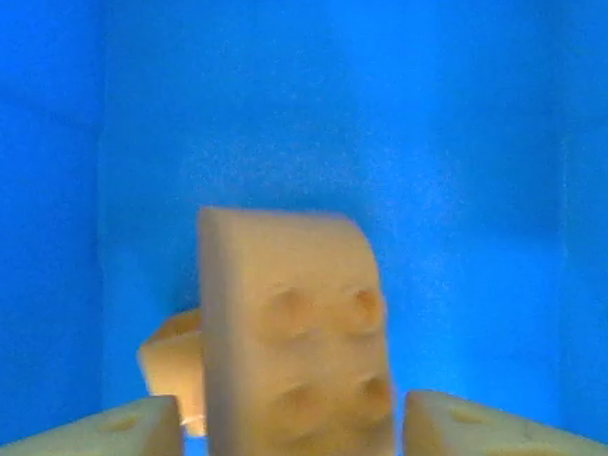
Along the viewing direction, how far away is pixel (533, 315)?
Roughly 15.0 centimeters.
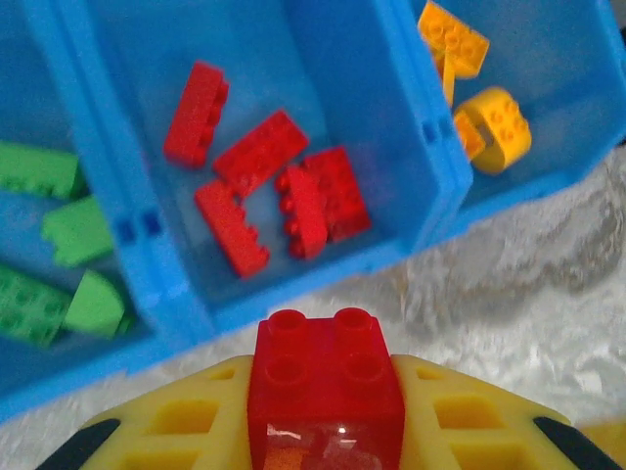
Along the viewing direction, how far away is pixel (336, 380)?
Roughly 7.2 centimeters.
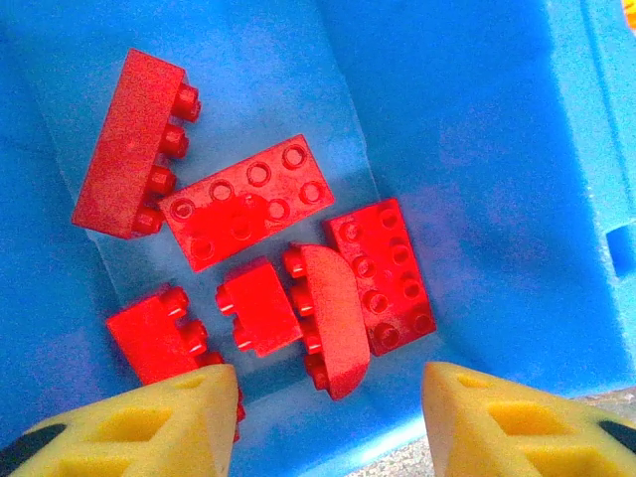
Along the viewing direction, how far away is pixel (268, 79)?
Roughly 17.3 centimeters.
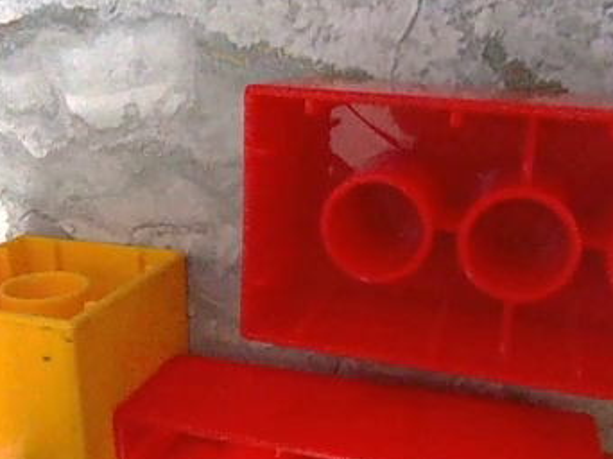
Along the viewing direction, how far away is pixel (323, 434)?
Roughly 9.3 centimeters.
